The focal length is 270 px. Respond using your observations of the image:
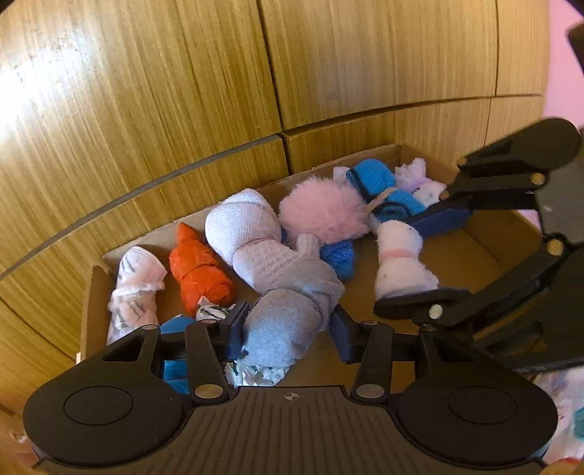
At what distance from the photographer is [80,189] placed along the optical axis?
0.15 meters

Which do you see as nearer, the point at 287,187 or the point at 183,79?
the point at 183,79

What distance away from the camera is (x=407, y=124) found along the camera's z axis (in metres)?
0.24

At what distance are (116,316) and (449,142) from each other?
389mm

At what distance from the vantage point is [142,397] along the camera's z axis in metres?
0.05

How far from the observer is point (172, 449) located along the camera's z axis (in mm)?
39

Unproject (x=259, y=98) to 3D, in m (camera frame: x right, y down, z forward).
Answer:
(-0.025, -0.107, 0.173)

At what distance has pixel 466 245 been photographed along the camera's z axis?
193 millimetres

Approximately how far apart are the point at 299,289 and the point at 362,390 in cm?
7.3

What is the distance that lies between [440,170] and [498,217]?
2.60 inches

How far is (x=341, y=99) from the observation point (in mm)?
198

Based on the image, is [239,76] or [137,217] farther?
[137,217]

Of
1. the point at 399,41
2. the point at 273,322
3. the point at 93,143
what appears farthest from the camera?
the point at 399,41

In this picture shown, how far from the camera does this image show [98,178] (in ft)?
0.51

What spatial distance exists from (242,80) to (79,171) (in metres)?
0.14

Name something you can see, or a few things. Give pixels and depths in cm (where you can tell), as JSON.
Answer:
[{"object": "grey edge strip", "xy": [204, 161], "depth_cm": 19.1}, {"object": "cardboard box", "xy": [485, 252], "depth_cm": 18.4}, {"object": "grey sock roll", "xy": [292, 314], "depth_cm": 11.8}, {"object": "pale pink wall", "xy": [564, 84]}]

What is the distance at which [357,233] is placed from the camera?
0.19m

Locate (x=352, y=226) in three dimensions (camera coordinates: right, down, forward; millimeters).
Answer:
(41, -15, 185)
